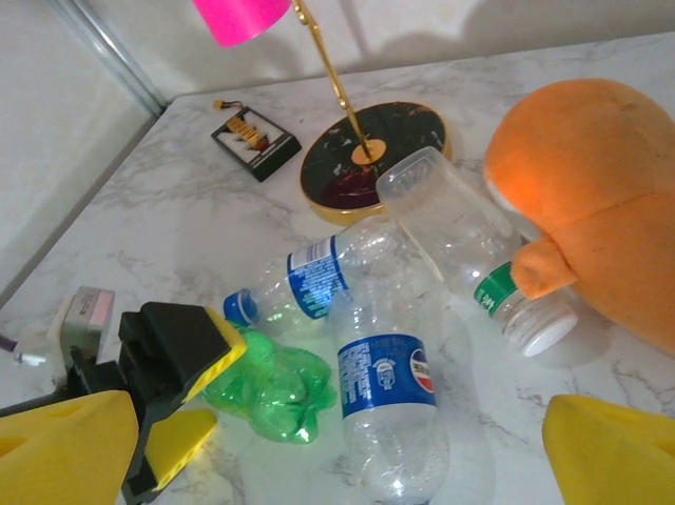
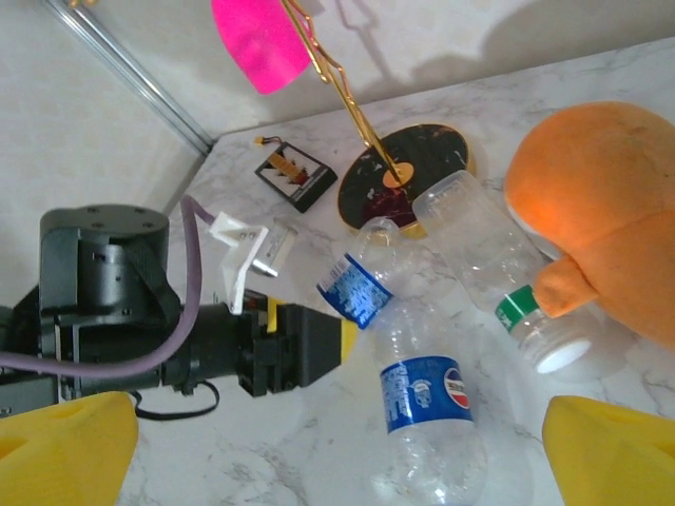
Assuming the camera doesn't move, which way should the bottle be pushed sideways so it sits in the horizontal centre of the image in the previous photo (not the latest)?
left

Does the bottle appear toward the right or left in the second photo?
right

